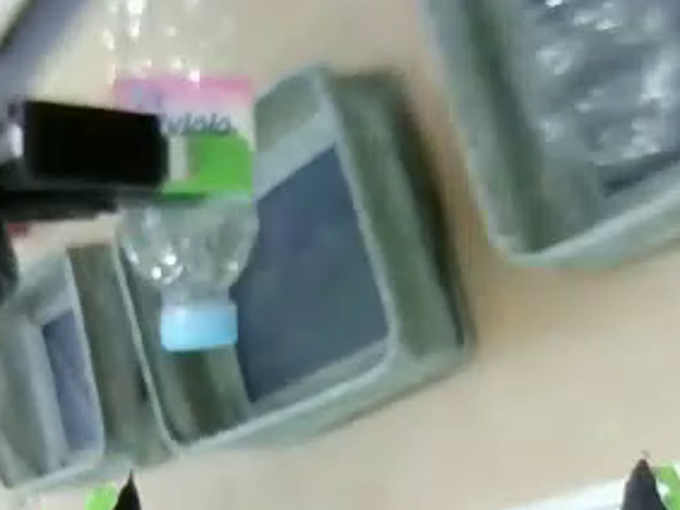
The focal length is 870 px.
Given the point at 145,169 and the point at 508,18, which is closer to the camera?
the point at 145,169

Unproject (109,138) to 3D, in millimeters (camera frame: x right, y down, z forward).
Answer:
(-79, -40, 296)

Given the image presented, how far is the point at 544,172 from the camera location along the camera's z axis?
517 millimetres

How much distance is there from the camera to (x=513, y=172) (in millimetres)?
501

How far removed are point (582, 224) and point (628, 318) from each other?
6.2 centimetres

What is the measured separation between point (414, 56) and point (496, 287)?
0.175 metres

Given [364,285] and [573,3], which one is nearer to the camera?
[573,3]

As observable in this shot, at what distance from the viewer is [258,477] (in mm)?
755

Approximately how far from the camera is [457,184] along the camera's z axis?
593 millimetres

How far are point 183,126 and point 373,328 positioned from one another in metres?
0.346

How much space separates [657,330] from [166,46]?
1.055 ft

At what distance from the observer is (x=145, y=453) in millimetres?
831

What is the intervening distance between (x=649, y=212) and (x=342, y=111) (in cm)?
22.9

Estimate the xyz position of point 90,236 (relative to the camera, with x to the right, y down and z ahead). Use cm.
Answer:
(-27.3, -2.0, 94.1)

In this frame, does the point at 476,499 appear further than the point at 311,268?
No

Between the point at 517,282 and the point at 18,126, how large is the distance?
0.368m

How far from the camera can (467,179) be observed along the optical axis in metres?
0.588

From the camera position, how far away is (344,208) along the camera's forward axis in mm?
665

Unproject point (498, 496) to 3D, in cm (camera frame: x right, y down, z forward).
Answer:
(10.8, 16.3, 57.7)

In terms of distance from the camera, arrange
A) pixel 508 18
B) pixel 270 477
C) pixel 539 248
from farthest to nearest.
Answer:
pixel 270 477 → pixel 508 18 → pixel 539 248

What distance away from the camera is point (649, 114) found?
485mm

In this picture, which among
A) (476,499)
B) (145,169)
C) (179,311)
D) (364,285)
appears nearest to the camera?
(145,169)

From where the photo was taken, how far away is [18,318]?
3.381 ft
